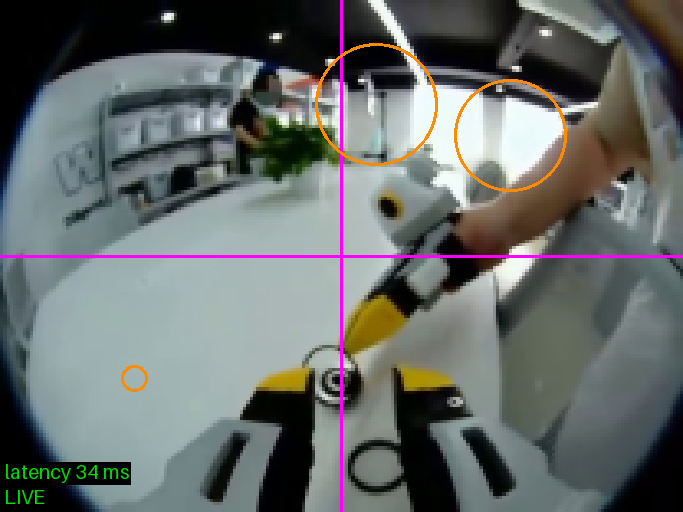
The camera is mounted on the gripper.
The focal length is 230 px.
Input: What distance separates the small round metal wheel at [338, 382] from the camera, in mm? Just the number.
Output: 169
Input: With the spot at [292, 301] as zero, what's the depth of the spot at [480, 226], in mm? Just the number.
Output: -98
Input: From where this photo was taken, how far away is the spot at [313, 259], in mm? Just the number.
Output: 391
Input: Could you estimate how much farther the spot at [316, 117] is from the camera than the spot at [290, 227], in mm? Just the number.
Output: 2829
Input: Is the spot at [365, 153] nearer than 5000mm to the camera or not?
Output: Yes.
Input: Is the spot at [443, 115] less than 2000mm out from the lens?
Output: No.
